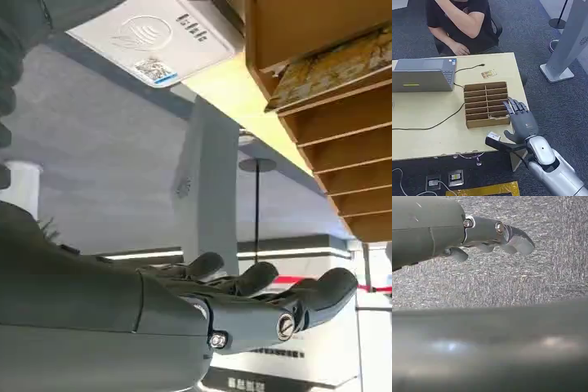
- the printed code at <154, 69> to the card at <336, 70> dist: 15cm
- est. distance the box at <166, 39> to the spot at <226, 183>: 124cm
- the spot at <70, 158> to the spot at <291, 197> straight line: 192cm
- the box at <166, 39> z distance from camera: 22cm
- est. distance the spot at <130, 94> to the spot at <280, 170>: 131cm
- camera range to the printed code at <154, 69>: 25cm
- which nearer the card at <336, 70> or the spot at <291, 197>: The card at <336, 70>
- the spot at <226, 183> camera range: 145cm
